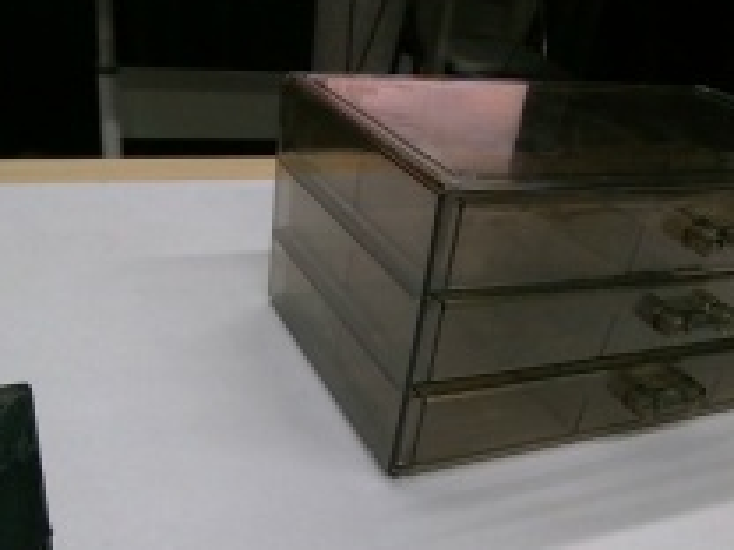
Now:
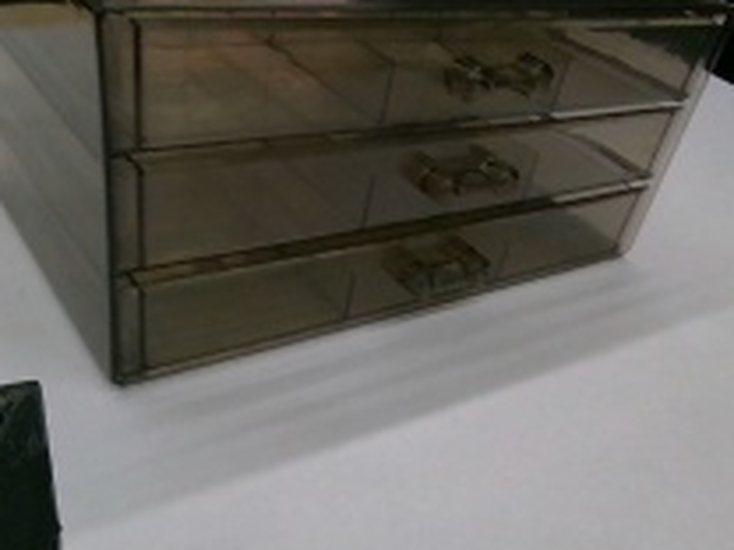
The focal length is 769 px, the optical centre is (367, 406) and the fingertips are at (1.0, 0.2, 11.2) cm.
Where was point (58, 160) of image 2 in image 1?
[353, 291]
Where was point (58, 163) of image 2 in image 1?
[353, 294]
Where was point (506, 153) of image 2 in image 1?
[727, 296]
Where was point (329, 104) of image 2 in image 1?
[587, 257]
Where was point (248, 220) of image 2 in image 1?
[513, 347]
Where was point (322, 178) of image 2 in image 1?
[574, 314]
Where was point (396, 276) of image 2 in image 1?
[621, 398]
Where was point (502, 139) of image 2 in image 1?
[724, 285]
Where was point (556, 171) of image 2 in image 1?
out of view
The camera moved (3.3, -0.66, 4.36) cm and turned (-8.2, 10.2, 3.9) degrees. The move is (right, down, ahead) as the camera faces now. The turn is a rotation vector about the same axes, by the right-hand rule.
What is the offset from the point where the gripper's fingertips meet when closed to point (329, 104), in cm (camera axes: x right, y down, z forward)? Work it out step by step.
Same point in image 1: (587, 257)
Lens distortion: small
With the camera's turn undone = (587, 257) rotated by (8.2, -10.2, -3.9) degrees = (436, 135)
Shift in x = 436 - 329 = 107 px
Pixels from centre = 436 - 367 = 69 px
Depth = (focal length * move right - pixels from centre * move ahead) / shift = (769 * 3.3 - 69 * 4.36) / 107 = (2537.7 - 300.84) / 107 = 2236.86 / 107 = 20.9 cm
Right of the camera = (x - centre x) * depth / focal length = (329 - 367) * 20.9 / 769 = -1.0 cm
Down from the camera = (y - centre y) * depth / focal length = (104 - 406) * 20.9 / 769 = -8.2 cm
From the fingertips = (right, down, depth) - fingertips = (-1.0, -8.2, 20.9) - (1.0, 0.2, 11.2) = (-2.0, -8.4, 9.7) cm
Would closing now pinch that exact spot? no
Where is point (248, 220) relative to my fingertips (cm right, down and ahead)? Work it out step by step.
Same point in image 1: (513, 347)
Lens distortion: small
With the camera's turn undone = (513, 347) rotated by (8.2, -10.2, -3.9) degrees = (368, 231)
Shift in x = 368 - 248 = 120 px
Pixels from centre = 368 - 367 = 1 px
Depth = (focal length * move right - pixels from centre * move ahead) / shift = (769 * 3.3 - 1 * 4.36) / 120 = (2537.7 - 4.36) / 120 = 2533.34 / 120 = 21.1 cm
Right of the camera = (x - centre x) * depth / focal length = (248 - 367) * 21.1 / 769 = -3.3 cm
Down from the camera = (y - centre y) * depth / focal length = (220 - 406) * 21.1 / 769 = -5.1 cm
From the fingertips = (right, down, depth) - fingertips = (-3.3, -5.1, 21.1) - (1.0, 0.2, 11.2) = (-4.3, -5.3, 9.9) cm
Would closing now pinch that exact spot? no
